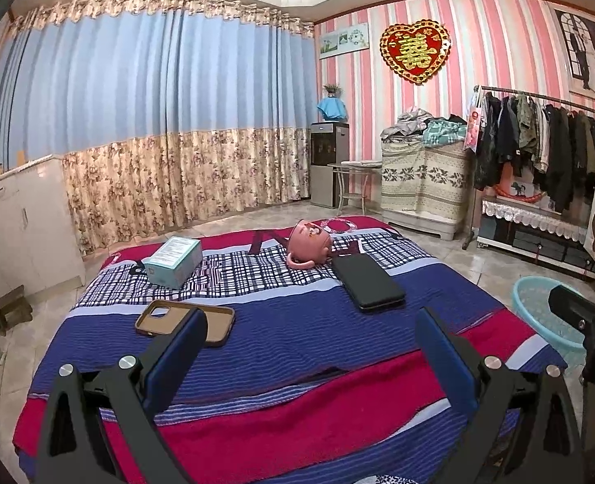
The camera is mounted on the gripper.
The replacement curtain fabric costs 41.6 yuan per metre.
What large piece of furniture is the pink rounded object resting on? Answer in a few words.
The bed.
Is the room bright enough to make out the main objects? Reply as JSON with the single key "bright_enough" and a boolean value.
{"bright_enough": true}
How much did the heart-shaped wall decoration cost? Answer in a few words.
Can't tell from the photo.
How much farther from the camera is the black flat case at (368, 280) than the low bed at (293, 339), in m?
Approx. 0.10 m
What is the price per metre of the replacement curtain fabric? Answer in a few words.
41.6 yuan per metre
